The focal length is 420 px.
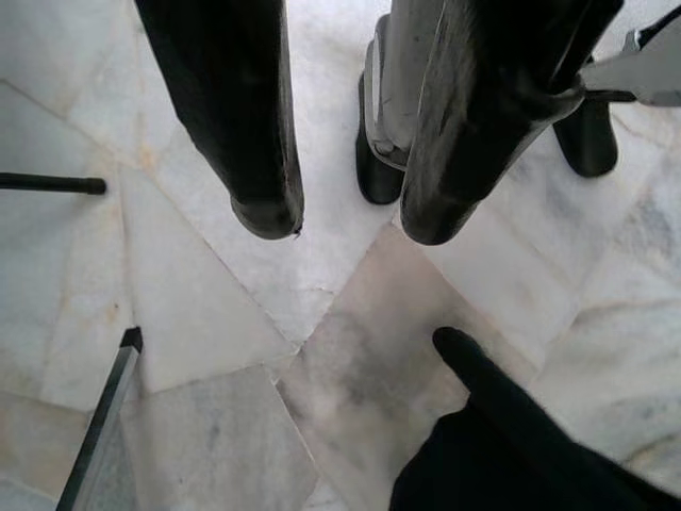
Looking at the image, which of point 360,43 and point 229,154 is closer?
point 229,154

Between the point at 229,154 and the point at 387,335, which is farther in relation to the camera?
the point at 387,335

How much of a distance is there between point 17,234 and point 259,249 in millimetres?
342

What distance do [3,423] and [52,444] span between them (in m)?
0.074

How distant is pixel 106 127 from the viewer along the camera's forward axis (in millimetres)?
578

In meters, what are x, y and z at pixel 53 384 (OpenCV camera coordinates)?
(-0.413, 0.179, 0.594)

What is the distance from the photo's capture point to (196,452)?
60.5 centimetres

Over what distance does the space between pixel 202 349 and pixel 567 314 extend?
524mm

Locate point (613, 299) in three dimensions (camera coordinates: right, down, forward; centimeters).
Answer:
(38.9, 5.7, 59.7)

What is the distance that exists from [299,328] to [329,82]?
340 millimetres

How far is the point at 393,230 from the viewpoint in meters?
0.588

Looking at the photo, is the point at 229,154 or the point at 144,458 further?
the point at 144,458

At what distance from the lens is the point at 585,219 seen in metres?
0.590

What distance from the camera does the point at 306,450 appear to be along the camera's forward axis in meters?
0.605

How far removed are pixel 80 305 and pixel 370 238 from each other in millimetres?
424

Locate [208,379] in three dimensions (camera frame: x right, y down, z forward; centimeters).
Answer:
(-19.2, 17.1, 60.1)

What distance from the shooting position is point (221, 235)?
1.932 ft

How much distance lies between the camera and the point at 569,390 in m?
0.601

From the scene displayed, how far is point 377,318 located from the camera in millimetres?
597

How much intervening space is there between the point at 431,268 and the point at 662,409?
39.4 centimetres

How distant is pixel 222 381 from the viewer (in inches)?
23.66
